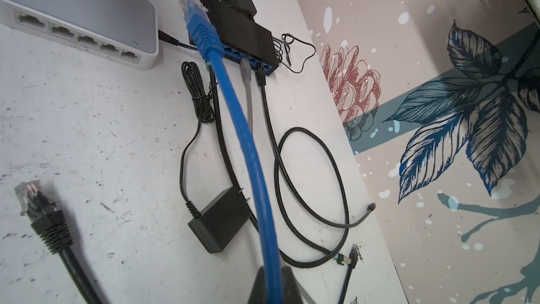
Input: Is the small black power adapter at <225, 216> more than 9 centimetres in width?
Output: No
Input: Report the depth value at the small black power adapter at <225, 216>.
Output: Roughly 196 millimetres
